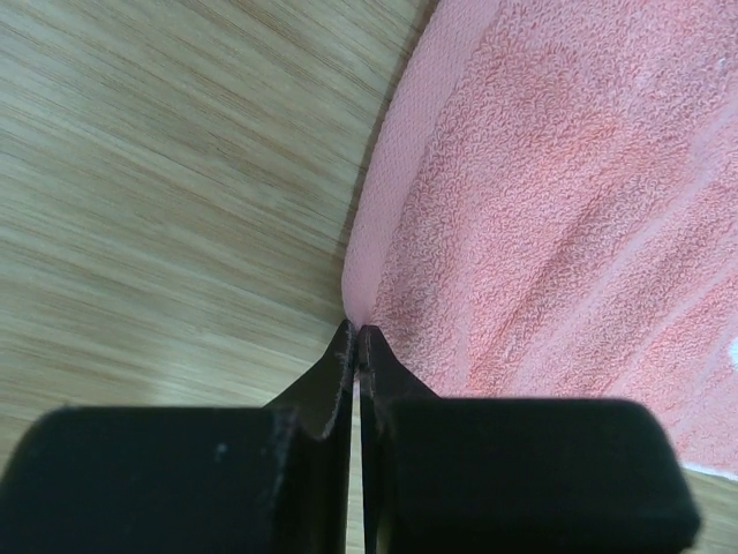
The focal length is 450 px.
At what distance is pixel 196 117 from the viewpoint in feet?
0.367

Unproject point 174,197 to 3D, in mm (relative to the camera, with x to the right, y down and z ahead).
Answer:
(-52, -22, 120)

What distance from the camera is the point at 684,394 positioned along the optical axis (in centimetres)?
21.4

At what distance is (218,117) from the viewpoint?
113mm

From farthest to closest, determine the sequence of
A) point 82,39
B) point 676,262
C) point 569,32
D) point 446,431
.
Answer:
point 676,262
point 569,32
point 82,39
point 446,431

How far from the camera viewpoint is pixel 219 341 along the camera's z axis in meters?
0.146

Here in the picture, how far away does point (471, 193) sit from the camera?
5.46 inches

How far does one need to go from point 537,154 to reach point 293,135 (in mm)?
74

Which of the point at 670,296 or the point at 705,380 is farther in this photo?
the point at 705,380

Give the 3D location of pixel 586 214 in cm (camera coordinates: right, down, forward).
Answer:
(7.3, -2.2, 15.2)

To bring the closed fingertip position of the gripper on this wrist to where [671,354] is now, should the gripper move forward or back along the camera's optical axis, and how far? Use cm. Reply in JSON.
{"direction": "forward", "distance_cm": 4.8}

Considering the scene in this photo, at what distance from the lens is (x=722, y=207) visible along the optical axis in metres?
0.163

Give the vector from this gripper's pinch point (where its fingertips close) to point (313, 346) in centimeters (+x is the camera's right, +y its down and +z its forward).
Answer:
(-1.6, 0.5, 0.6)

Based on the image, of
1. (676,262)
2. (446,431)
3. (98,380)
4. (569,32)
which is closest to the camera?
(446,431)

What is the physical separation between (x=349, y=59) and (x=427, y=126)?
2.8 centimetres

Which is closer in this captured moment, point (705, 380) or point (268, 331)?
point (268, 331)

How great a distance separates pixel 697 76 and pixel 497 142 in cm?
6.4

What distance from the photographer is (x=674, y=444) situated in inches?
9.30

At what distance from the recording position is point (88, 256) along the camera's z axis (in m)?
0.123

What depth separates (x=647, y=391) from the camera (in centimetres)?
20.5

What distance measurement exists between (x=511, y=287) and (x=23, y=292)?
0.493 feet

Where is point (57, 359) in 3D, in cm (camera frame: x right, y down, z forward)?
(-9.5, 2.4, 13.6)

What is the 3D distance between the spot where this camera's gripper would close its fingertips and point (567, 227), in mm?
79

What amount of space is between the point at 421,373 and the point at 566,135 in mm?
93

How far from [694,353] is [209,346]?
206 mm

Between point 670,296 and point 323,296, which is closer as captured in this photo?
point 323,296

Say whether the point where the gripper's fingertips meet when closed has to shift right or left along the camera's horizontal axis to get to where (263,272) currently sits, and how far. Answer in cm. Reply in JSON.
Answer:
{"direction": "left", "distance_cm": 2.9}
